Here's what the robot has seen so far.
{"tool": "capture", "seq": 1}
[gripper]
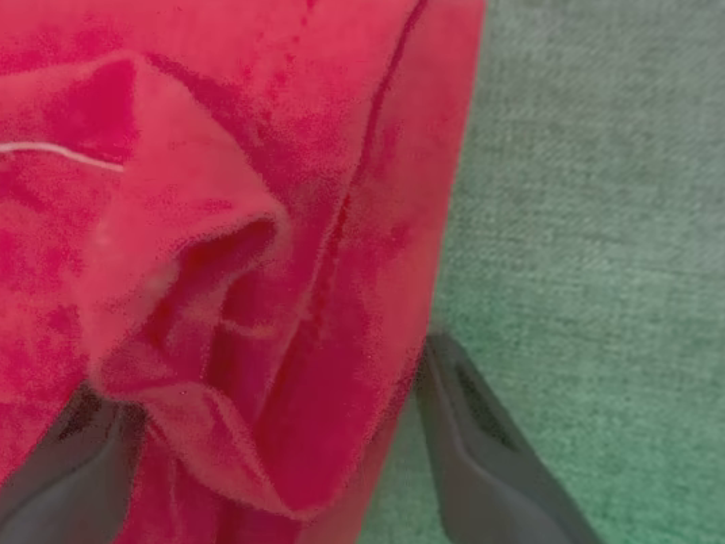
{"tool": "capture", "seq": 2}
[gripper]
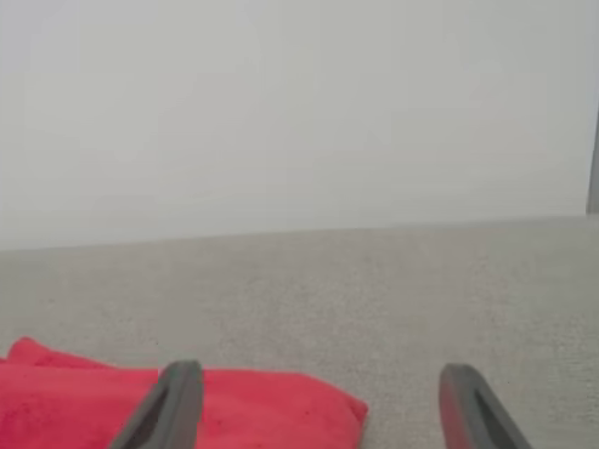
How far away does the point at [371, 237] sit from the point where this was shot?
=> Roughly 0.438 m.
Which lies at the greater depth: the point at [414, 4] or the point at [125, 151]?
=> It would be the point at [125, 151].
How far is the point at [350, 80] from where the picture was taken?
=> Roughly 0.597 m.
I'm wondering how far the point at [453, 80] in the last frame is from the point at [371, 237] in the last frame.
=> It comes to 0.227 m.
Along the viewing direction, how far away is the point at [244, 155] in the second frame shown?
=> The point at [244, 155] in the second frame shown sits about 0.646 m away.
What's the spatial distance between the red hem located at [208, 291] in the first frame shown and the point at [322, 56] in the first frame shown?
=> Around 0.036 m, point to point.
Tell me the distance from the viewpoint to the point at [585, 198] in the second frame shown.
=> Roughly 0.616 m.
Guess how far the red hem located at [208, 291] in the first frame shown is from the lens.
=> I'd estimate 0.092 m.
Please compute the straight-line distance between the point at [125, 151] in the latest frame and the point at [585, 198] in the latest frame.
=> approx 0.488 m
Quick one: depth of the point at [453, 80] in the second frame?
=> 0.583 m.
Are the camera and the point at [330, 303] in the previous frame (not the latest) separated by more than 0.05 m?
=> Yes
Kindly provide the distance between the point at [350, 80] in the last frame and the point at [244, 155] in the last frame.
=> About 0.137 m, straight-line.
